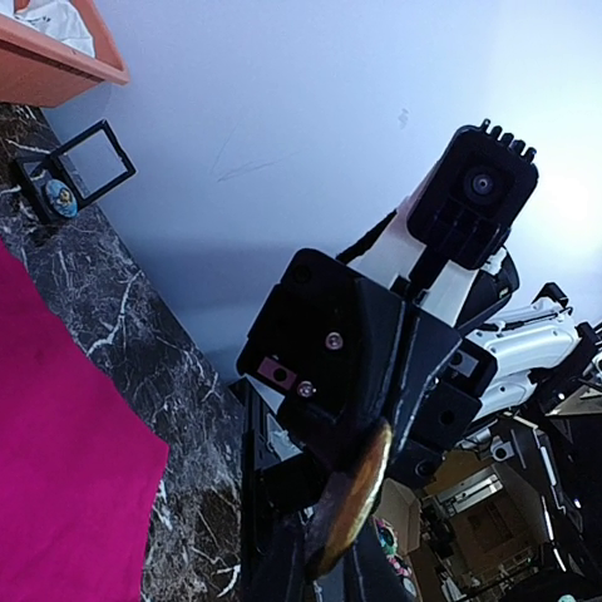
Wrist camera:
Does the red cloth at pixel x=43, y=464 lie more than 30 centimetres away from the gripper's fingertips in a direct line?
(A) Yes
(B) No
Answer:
B
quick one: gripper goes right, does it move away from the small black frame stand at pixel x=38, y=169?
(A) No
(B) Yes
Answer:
B
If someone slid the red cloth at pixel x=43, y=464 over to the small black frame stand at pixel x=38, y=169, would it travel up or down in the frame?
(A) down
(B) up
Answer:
B
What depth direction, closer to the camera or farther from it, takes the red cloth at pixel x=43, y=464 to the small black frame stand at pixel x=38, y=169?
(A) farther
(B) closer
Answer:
A
